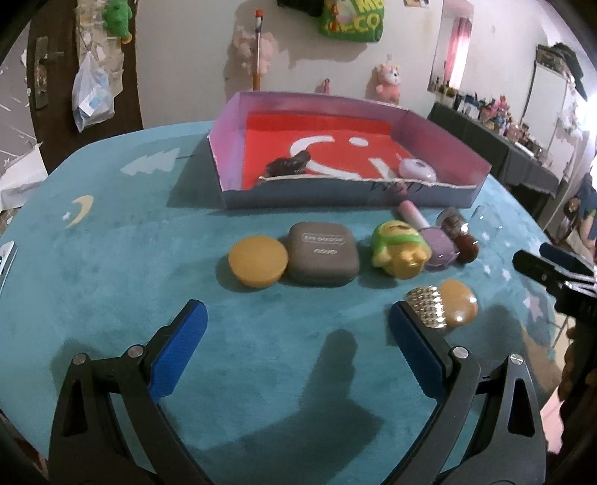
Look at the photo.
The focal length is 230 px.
A grasp on the grey eye-shadow case at (323, 254) requires a jaw opening of about 47 millimetres.
Between the purple nail polish at (440, 246) and the orange disc at (258, 261), the distance is 143 millimetres.
Checking the pink box at (336, 194) against the white round case at (416, 170), the farther from the camera turns out to be the white round case.
From the lens, the studded silver cylinder at (427, 312) is about 114 millimetres away.
Of the amber disc at (457, 306) and the dark bottle at (289, 166), the one nearer the lens is the amber disc.
Between the orange disc at (258, 261) and the glitter bottle at (453, 222), the lens is nearest to the orange disc.
